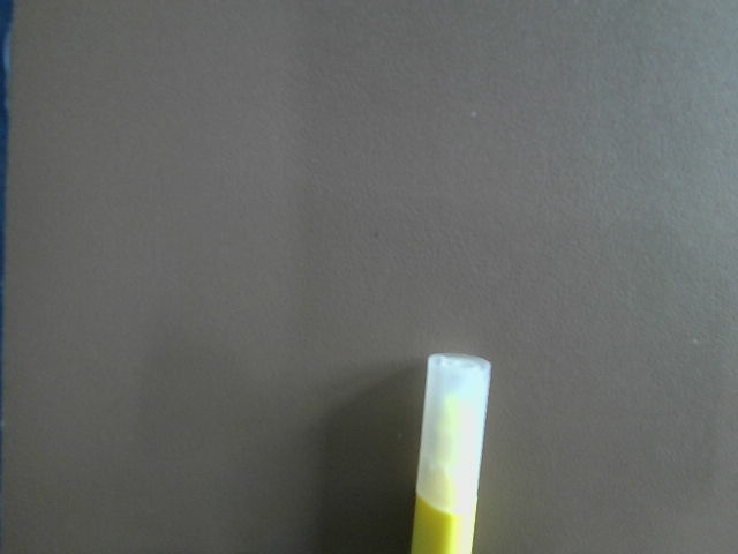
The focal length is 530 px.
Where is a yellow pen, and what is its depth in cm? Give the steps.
Pixel: (457, 381)
Edges: (420, 452), (479, 458)
Size in pixels = sqrt((479 - 420)**2 + (458 - 452)**2) = 59 px
Physical size ~ 1.5 cm
Distance = focal length * physical size / size in pixels = 530 * 1.5 / 59 = 13.5 cm
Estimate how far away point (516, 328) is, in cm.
13.9
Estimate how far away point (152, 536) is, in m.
0.14
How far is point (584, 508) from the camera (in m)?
0.14
